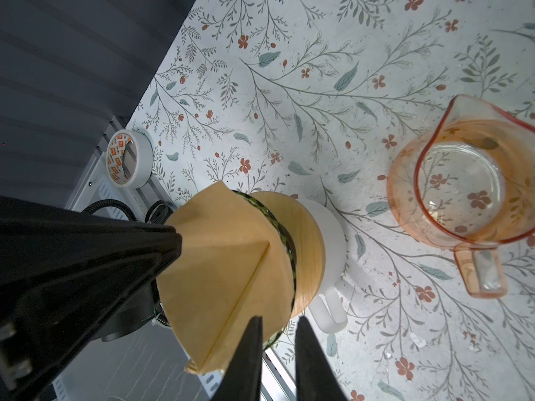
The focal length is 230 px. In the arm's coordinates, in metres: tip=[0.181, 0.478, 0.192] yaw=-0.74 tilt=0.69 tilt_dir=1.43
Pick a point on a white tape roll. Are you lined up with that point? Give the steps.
White tape roll: at (130, 180)
Spot straight below the gripper: (277, 328)
Offset right in the picture ≈ -0.332 m
Offset up in the picture ≈ 0.103 m
Picture right, in the arm's axes = (cos(yaw), sin(yaw)) = (cos(-0.74), sin(-0.74)) = (0.738, -0.674)
Picture up, in the arm's axes = (-sin(yaw), cos(yaw)) = (0.674, 0.738)
Move = offset right · picture right + offset up · picture up = -0.332 · (0.738, -0.674) + 0.103 · (0.674, 0.738) = (-0.176, 0.300) m
New position = tip + move = (0.181, 0.478) + (-0.176, 0.300) = (0.005, 0.778) m
Distance to move = √((-0.176)² + 0.300²) = 0.348 m
Lined up (within 0.02 m)? 0.348 ≥ 0.02, so no
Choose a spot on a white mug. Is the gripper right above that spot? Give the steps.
White mug: at (321, 313)
Spot straight below the gripper: (277, 328)
Offset right in the picture ≈ -0.011 m (measured in the arm's xy plane; from this camera angle, the point appears right of the landing spot)
Offset up in the picture ≈ -0.034 m (measured in the arm's xy plane; from this camera angle, the point appears above the landing spot)
Picture right, in the arm's axes = (cos(yaw), sin(yaw)) = (cos(-0.74), sin(-0.74)) = (0.738, -0.674)
Picture up, in the arm's axes = (-sin(yaw), cos(yaw)) = (0.674, 0.738)
Move = offset right · picture right + offset up · picture up = -0.011 · (0.738, -0.674) + (-0.034) · (0.674, 0.738) = (-0.031, -0.018) m
New position = tip + move = (0.181, 0.478) + (-0.031, -0.018) = (0.150, 0.460) m
Distance to move = √((-0.031)² + (-0.018)²) = 0.036 m
Lined up (within 0.02 m)? 0.036 ≥ 0.02, so no
